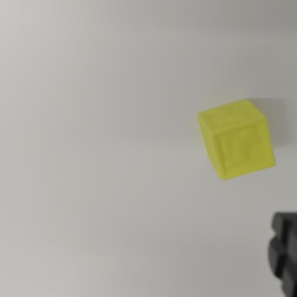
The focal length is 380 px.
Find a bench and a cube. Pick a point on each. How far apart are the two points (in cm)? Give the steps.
Bench: pixel (43, 71), depth ≈ 39.2 cm
Cube: pixel (237, 139), depth ≈ 36.8 cm
Difference in the image plane ≈ 20.4 cm
Depth difference = 39.2 − 36.8 = 2.4 cm
Distance = √(difference in the image plane² + depth difference²) = √(20.4² + 2.4²) = 20.5 cm
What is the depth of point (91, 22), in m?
0.376
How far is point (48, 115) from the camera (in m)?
0.407
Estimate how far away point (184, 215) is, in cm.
44.9
